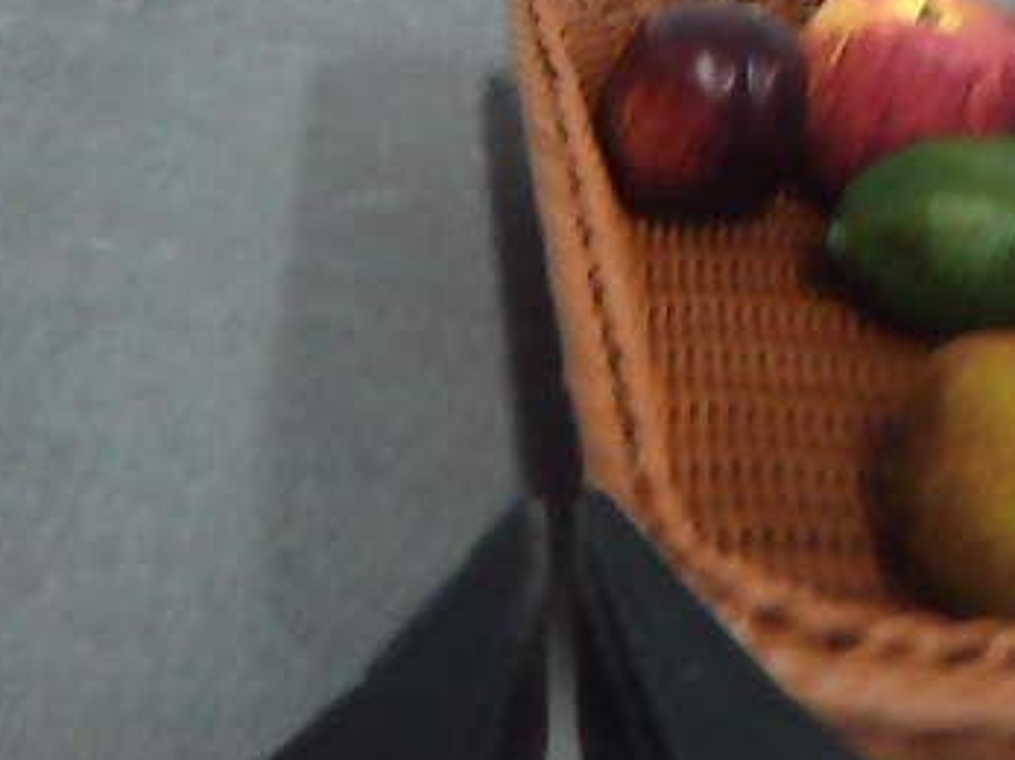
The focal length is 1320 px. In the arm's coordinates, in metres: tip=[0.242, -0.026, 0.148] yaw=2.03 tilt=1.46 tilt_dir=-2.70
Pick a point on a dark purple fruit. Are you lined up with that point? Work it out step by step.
Dark purple fruit: pixel (703, 106)
Where the gripper would land if it went straight down: below the image
Error right in the image ≈ 0.047 m
Error up in the image ≈ 0.252 m
Image right, in the arm's axes = (cos(yaw), sin(yaw)) = (cos(2.03), sin(2.03)) = (-0.443, 0.896)
Image up, in the arm's axes = (-sin(yaw), cos(yaw)) = (-0.896, -0.443)
Move = error right × image right + error up × image up = 0.047 × (-0.443, 0.896) + 0.252 × (-0.896, -0.443) = (-0.247, -0.070) m
Goal = tip + move = (0.242, -0.026) + (-0.247, -0.070) = (-0.005, -0.096) m
Distance to move = √((-0.247)² + (-0.070)²) = 0.257 m
Lined up (within 0.02 m)? 0.257 ≥ 0.02, so no
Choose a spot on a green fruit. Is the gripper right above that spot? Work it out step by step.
Green fruit: pixel (975, 232)
Where the gripper would land if it went straight down: below the image
Error right in the image ≈ 0.117 m
Error up in the image ≈ 0.212 m
Image right, in the arm's axes = (cos(yaw), sin(yaw)) = (cos(2.03), sin(2.03)) = (-0.443, 0.896)
Image up, in the arm's axes = (-sin(yaw), cos(yaw)) = (-0.896, -0.443)
Move = error right × image right + error up × image up = 0.117 × (-0.443, 0.896) + 0.212 × (-0.896, -0.443) = (-0.242, 0.011) m
Goal = tip + move = (0.242, -0.026) + (-0.242, 0.011) = (0.000, -0.015) m
Distance to move = √((-0.242)² + 0.011²) = 0.242 m
Lined up (within 0.02 m)? 0.242 ≥ 0.02, so no
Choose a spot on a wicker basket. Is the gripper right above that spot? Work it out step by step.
Wicker basket: pixel (615, 361)
Where the gripper would land if it went straight down: below the image
Error right in the image ≈ 0.017 m
Error up in the image ≈ 0.116 m
Image right, in the arm's axes = (cos(yaw), sin(yaw)) = (cos(2.03), sin(2.03)) = (-0.443, 0.896)
Image up, in the arm's axes = (-sin(yaw), cos(yaw)) = (-0.896, -0.443)
Move = error right × image right + error up × image up = 0.017 × (-0.443, 0.896) + 0.116 × (-0.896, -0.443) = (-0.111, -0.036) m
Goal = tip + move = (0.242, -0.026) + (-0.111, -0.036) = (0.131, -0.062) m
Distance to move = √((-0.111)² + (-0.036)²) = 0.117 m
Lined up (within 0.02 m)? 0.117 ≥ 0.02, so no
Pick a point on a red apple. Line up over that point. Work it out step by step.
Red apple: pixel (911, 71)
Where the gripper would land if it went straight down: below the image
Error right in the image ≈ 0.107 m
Error up in the image ≈ 0.267 m
Image right, in the arm's axes = (cos(yaw), sin(yaw)) = (cos(2.03), sin(2.03)) = (-0.443, 0.896)
Image up, in the arm's axes = (-sin(yaw), cos(yaw)) = (-0.896, -0.443)
Move = error right × image right + error up × image up = 0.107 × (-0.443, 0.896) + 0.267 × (-0.896, -0.443) = (-0.287, -0.022) m
Goal = tip + move = (0.242, -0.026) + (-0.287, -0.022) = (-0.045, -0.048) m
Distance to move = √((-0.287)² + (-0.022)²) = 0.288 m
Lined up already (within 0.02 m)? 0.288 ≥ 0.02, so no
